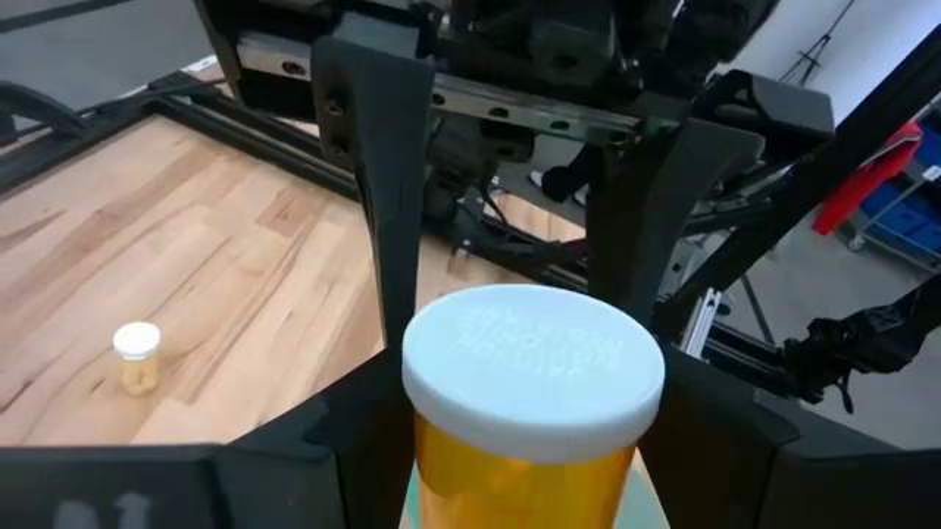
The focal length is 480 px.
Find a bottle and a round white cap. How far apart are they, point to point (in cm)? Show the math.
Bottle: at (136, 340), depth ≈ 32.7 cm
Round white cap: at (534, 365), depth ≈ 7.6 cm
Offset in the image plane ≈ 24.7 cm
Depth offset = 32.7 − 7.6 = 25.1 cm
Straight-line distance = √(offset in the image plane² + depth offset²) = √(24.7² + 25.1²) = 35.2 cm
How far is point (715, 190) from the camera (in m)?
0.14
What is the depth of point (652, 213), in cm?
14.0
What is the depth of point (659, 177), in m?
0.14
